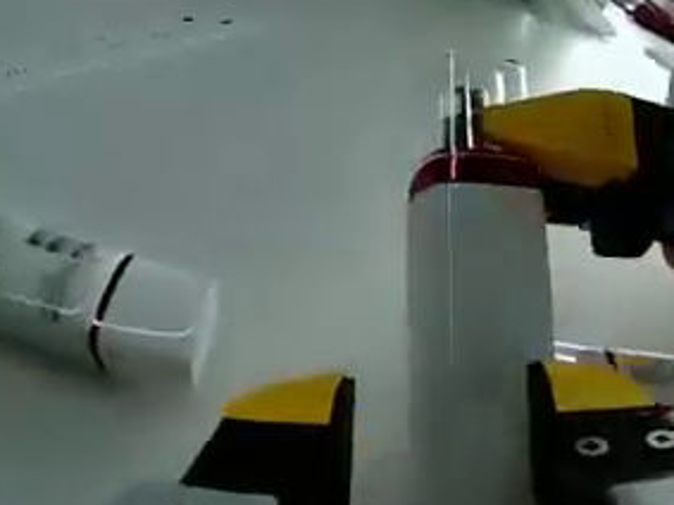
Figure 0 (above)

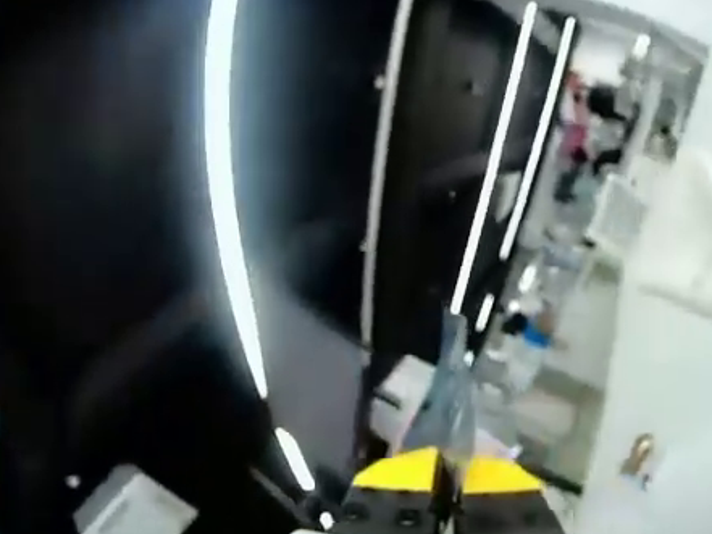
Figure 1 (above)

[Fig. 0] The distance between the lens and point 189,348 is 16 cm.
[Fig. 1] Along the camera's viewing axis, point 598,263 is 211 cm out.
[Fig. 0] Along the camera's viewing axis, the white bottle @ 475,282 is 12 cm out.
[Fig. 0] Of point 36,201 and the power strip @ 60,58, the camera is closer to point 36,201.
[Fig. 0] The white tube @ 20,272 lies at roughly 15 cm from the camera.
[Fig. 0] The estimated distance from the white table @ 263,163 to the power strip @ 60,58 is 17 cm.
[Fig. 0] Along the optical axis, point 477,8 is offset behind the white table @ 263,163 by 35 cm.
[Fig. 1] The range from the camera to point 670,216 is 54 cm.
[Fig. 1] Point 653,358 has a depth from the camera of 38 cm.
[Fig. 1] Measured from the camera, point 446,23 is 274 cm away.
